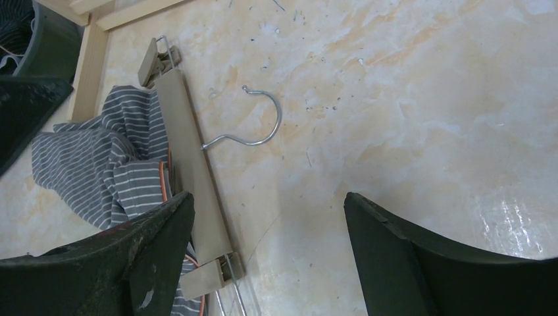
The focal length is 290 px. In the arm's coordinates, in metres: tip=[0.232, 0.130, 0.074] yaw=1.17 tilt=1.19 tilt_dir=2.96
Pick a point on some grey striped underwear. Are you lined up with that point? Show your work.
Grey striped underwear: at (99, 160)
Where the gripper would land if it went straight down: (315, 209)
Offset right in the image ≈ -0.217 m
Offset up in the image ≈ 0.054 m
Image right, in the arm's axes = (cos(yaw), sin(yaw)) = (cos(1.17), sin(1.17)) = (0.390, 0.921)
Image up, in the arm's axes = (-sin(yaw), cos(yaw)) = (-0.921, 0.390)
Move = offset right × image right + offset up × image up = -0.217 × (0.390, 0.921) + 0.054 × (-0.921, 0.390) = (-0.134, -0.179) m
New position = tip + move = (0.232, 0.130) + (-0.134, -0.179) = (0.098, -0.049) m
Distance to move = √((-0.134)² + (-0.179)²) = 0.224 m
Lined up (within 0.02 m)? 0.224 ≥ 0.02, so no
